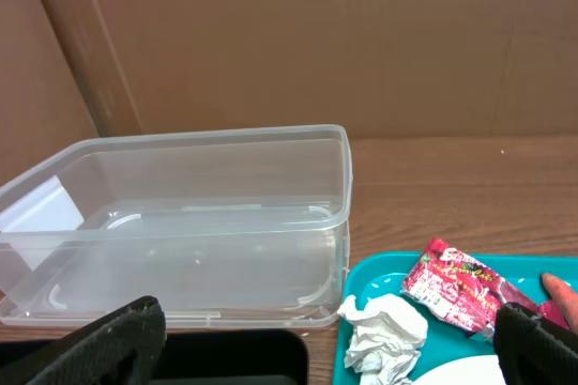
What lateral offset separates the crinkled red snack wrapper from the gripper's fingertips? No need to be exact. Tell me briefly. Around 11 centimeters to the right.
